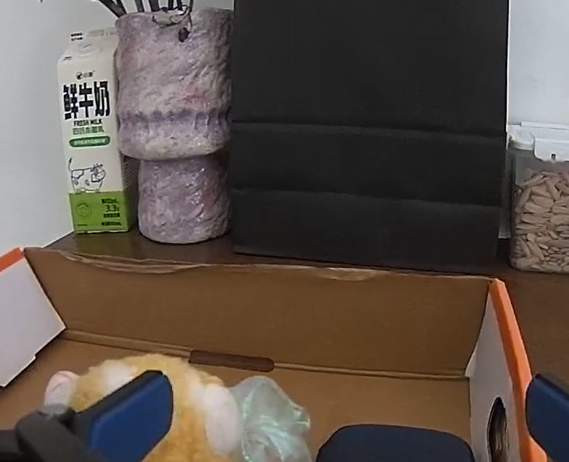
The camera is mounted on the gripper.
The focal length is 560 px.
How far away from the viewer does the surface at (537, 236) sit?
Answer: It's roughly 0.470 m from the lens.
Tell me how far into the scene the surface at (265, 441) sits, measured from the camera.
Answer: Roughly 0.202 m from the viewpoint.
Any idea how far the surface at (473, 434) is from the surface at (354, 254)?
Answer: Just about 0.264 m.
